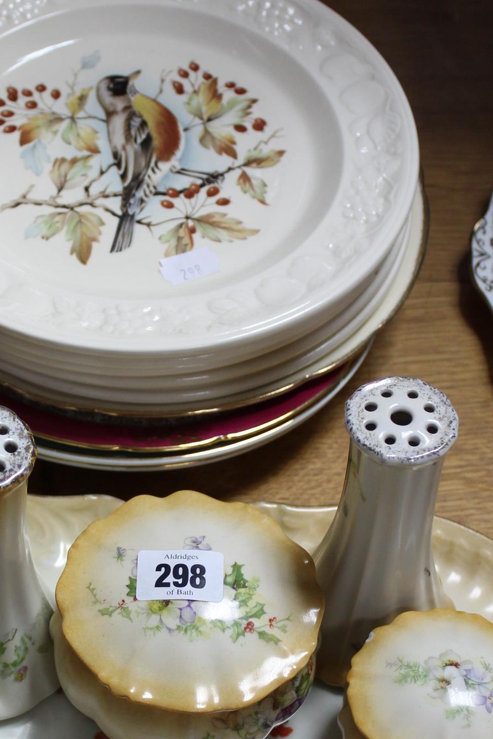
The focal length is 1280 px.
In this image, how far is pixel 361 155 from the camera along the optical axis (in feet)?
2.61

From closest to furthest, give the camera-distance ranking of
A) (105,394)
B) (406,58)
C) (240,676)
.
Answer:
(240,676)
(105,394)
(406,58)

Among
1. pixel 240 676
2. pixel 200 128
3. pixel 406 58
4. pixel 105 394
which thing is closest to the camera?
pixel 240 676

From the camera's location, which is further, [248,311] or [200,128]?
[200,128]

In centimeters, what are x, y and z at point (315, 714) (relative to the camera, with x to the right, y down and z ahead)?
(3, 17, 64)

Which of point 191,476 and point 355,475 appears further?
point 191,476

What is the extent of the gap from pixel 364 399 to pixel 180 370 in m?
0.14

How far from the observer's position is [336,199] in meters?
0.77

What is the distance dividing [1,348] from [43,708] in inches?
7.6

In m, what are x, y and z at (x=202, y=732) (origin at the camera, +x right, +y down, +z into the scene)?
(-0.02, 0.16, 0.56)

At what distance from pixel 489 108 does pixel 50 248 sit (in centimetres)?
39

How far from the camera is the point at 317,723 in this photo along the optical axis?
0.63 meters

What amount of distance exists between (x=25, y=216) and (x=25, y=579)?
0.91 ft

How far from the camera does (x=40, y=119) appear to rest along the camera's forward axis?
0.85 metres

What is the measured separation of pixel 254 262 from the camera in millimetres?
767

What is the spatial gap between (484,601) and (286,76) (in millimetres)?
376

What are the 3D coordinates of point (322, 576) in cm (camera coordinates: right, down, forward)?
(4, 10, 63)

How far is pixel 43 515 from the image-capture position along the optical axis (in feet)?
2.28

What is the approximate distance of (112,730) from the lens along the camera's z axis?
1.86ft

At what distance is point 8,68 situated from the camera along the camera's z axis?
88cm

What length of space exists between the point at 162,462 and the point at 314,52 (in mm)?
323

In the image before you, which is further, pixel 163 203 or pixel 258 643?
pixel 163 203

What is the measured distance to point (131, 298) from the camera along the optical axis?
0.72 m
